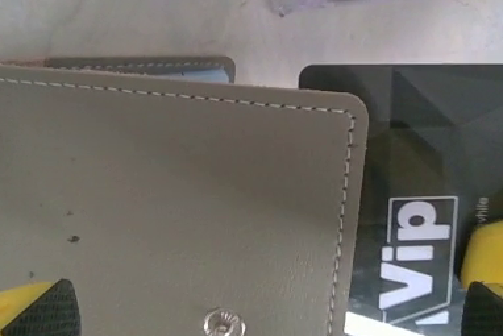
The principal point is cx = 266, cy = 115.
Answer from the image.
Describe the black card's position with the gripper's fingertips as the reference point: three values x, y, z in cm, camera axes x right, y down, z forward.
[3.4, -2.7, 1.4]
